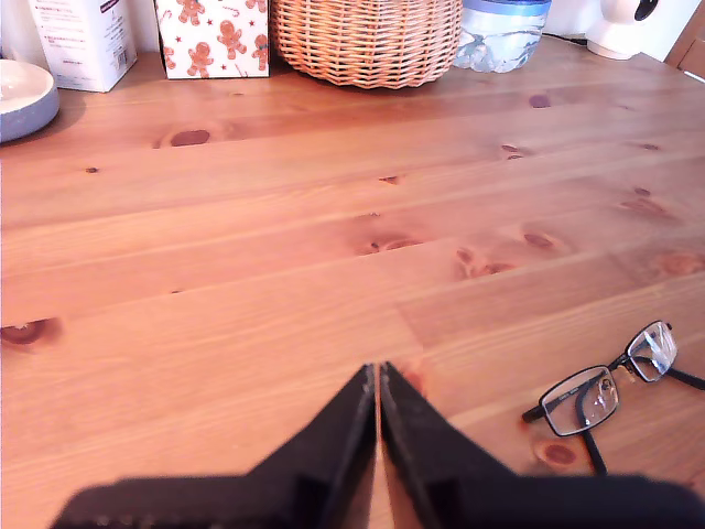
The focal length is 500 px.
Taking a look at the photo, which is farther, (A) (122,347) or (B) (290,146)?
(B) (290,146)

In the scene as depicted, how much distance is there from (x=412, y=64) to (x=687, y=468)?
0.403 metres

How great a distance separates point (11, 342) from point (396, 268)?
0.736 feet

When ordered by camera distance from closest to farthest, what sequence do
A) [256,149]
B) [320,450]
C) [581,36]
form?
1. [320,450]
2. [256,149]
3. [581,36]

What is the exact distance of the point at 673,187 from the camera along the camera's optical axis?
405 mm

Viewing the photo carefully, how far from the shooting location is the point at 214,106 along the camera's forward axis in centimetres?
46.1

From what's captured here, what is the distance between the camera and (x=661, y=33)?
647mm

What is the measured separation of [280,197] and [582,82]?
1.206 ft

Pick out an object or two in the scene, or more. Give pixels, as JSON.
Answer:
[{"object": "glasses", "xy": [608, 390]}]

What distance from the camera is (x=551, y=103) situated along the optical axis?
1.633ft

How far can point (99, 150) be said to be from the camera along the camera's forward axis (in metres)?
0.404

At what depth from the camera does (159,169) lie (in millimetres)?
389

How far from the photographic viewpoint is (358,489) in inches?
3.88

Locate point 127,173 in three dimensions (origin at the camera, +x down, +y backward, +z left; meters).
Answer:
(-0.074, -0.384, 0.179)

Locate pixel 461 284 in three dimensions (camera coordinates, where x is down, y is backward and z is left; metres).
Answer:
(0.009, -0.319, -0.065)

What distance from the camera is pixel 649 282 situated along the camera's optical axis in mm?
328

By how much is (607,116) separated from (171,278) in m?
0.424

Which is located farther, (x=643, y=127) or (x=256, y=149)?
(x=643, y=127)
